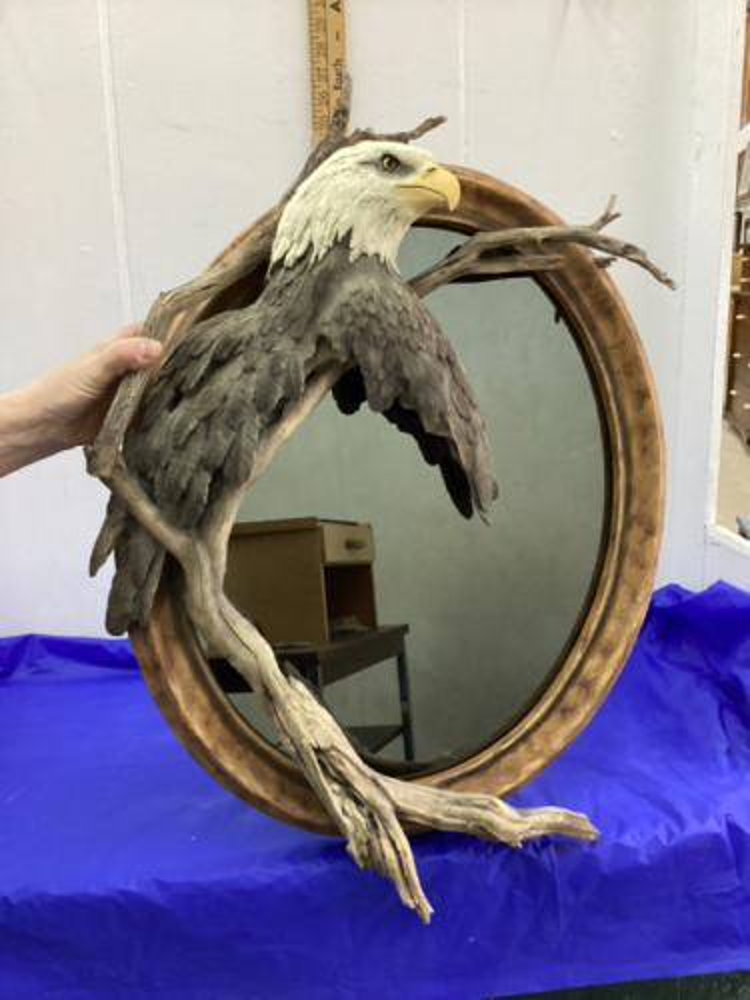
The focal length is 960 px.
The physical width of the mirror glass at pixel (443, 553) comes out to 31.4 centimeters.
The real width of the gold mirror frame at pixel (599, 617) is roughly 47.7 centimeters.
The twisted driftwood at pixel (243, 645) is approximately 41.8 centimeters in width.
